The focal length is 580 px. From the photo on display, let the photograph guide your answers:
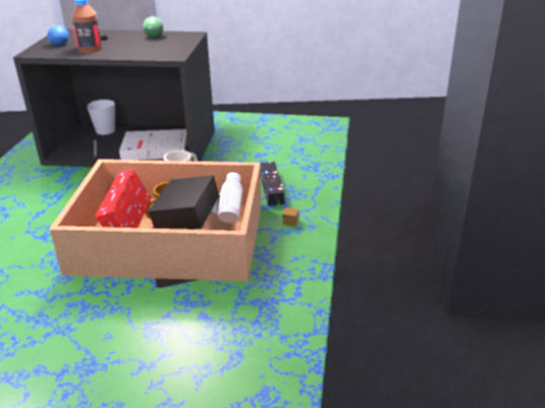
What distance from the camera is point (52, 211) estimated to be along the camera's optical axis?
1.469m

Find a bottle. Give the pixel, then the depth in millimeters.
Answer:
(230, 199), 1250 millimeters

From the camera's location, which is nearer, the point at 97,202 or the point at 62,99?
the point at 97,202

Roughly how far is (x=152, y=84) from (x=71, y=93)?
0.838ft

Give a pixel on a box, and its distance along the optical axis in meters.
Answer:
(272,184), 1.486 meters

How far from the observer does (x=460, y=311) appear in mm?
2242

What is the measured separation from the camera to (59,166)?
166.9 centimetres

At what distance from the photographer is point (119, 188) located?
127.1 centimetres

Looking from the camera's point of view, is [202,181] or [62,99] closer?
[202,181]

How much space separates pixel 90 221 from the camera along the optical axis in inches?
53.91

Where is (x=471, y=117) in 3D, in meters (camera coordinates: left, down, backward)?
(-0.692, -0.302, -2.006)

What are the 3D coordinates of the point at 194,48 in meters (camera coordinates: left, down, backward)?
(0.209, -0.416, -1.545)

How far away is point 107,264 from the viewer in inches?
48.29

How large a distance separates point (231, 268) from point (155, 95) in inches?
31.80

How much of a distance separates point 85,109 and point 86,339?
976 millimetres

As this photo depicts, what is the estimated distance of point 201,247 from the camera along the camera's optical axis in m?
1.184

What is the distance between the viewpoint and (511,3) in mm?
1621

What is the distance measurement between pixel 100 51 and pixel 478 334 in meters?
1.642

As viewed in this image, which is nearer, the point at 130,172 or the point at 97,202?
the point at 130,172

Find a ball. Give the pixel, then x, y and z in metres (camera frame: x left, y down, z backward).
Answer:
(153, 27), at (0.328, -0.484, -1.594)
